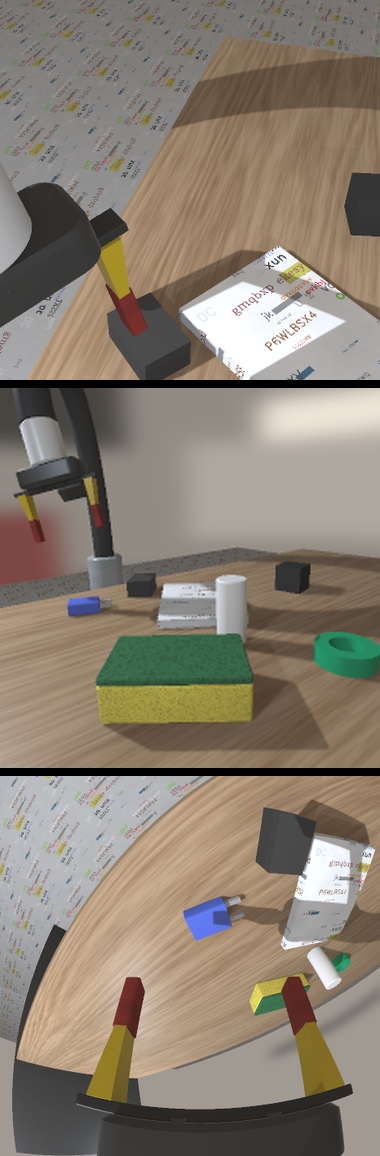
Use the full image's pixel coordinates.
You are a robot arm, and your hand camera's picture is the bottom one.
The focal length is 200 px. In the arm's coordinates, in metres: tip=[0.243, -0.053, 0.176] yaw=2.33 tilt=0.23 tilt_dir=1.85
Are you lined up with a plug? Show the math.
Plug: pixel (211, 917)
Where the gripper would land: (185, 892)
Gap right in the image ≈ 0.023 m
Gap up in the image ≈ -0.023 m
Image right, in the arm's axes = (cos(yaw), sin(yaw)) = (cos(2.33), sin(2.33)) = (-0.688, 0.725)
Image up, in the arm's axes = (-sin(yaw), cos(yaw)) = (-0.725, -0.688)
Move = gap right × image right + gap up × image up = 0.023 × (-0.688, 0.725) + (-0.023) × (-0.725, -0.688) = (0.001, 0.032) m
Target = tip + move = (0.243, -0.053) + (0.001, 0.032) = (0.244, -0.021) m
Length of the move = √(0.001² + 0.032²) = 0.032 m
Lined up (within 0.02 m)? 0.032 ≥ 0.02, so no
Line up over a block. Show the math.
Block: pixel (284, 842)
Where the gripper would land: (185, 892)
Gap right in the image ≈ 0.083 m
Gap up in the image ≈ 0.064 m
Image right, in the arm's axes = (cos(yaw), sin(yaw)) = (cos(2.33), sin(2.33)) = (-0.688, 0.725)
Image up, in the arm's axes = (-sin(yaw), cos(yaw)) = (-0.725, -0.688)
Move = gap right × image right + gap up × image up = 0.083 × (-0.688, 0.725) + 0.064 × (-0.725, -0.688) = (-0.104, 0.016) m
Target = tip + move = (0.243, -0.053) + (-0.104, 0.016) = (0.139, -0.037) m
Length of the move = √((-0.104)² + 0.016²) = 0.105 m
Lined up to begin with (within 0.02 m)? 0.105 ≥ 0.02, so no
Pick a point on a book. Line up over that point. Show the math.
Book: pixel (326, 889)
Where the gripper would land: (185, 892)
Gap right in the image ≈ 0.178 m
Gap up in the image ≈ 0.006 m
Image right, in the arm's axes = (cos(yaw), sin(yaw)) = (cos(2.33), sin(2.33)) = (-0.688, 0.725)
Image up, in the arm's axes = (-sin(yaw), cos(yaw)) = (-0.725, -0.688)
Move = gap right × image right + gap up × image up = 0.178 × (-0.688, 0.725) + 0.006 × (-0.725, -0.688) = (-0.127, 0.125) m
Target = tip + move = (0.243, -0.053) + (-0.127, 0.125) = (0.116, 0.072) m
Length of the move = √((-0.127)² + 0.125²) = 0.178 m
Lined up to begin with (within 0.02 m)? 0.178 ≥ 0.02, so no
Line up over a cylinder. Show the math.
Cylinder: pixel (324, 967)
Where the gripper would land: (185, 892)
Gap right in the image ≈ 0.224 m
Gap up in the image ≈ -0.127 m
Image right, in the arm's axes = (cos(yaw), sin(yaw)) = (cos(2.33), sin(2.33)) = (-0.688, 0.725)
Image up, in the arm's axes = (-sin(yaw), cos(yaw)) = (-0.725, -0.688)
Move = gap right × image right + gap up × image up = 0.224 × (-0.688, 0.725) + (-0.127) × (-0.725, -0.688) = (-0.062, 0.250) m
Target = tip + move = (0.243, -0.053) + (-0.062, 0.250) = (0.181, 0.197) m
Length of the move = √((-0.062)² + 0.250²) = 0.258 m
Lined up to begin with (within 0.02 m)? 0.258 ≥ 0.02, so no
